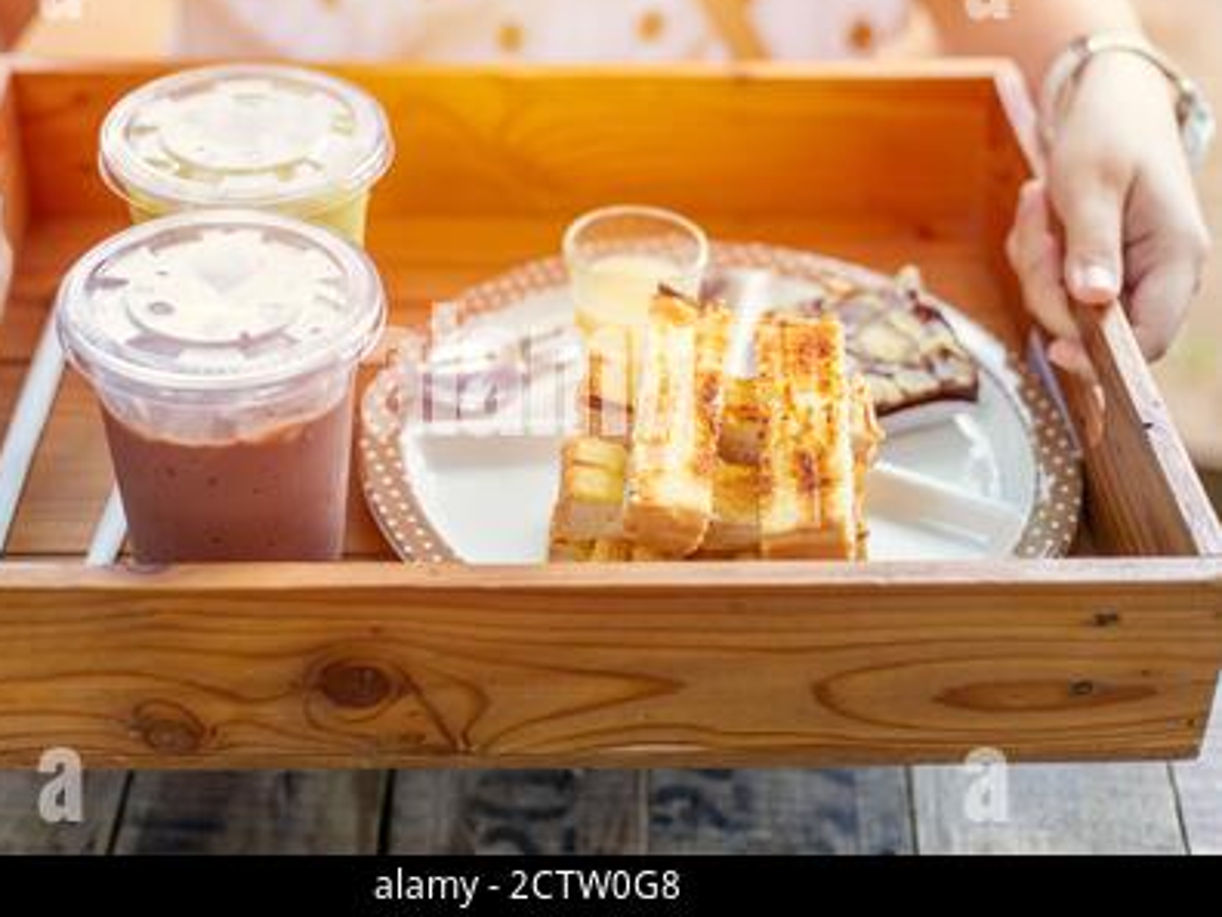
The silver bracelet seen at (1134, 47) width (millimetres)? Return JSON.
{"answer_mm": 63}

Ignore everything else; how wide is the iced chocolate drink seen at (226, 381) (millimetres)? Return JSON.
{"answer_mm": 106}

Determine the length of the clear plastic lid seen at (220, 304). (in millimetres) Return JSON.
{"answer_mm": 98}

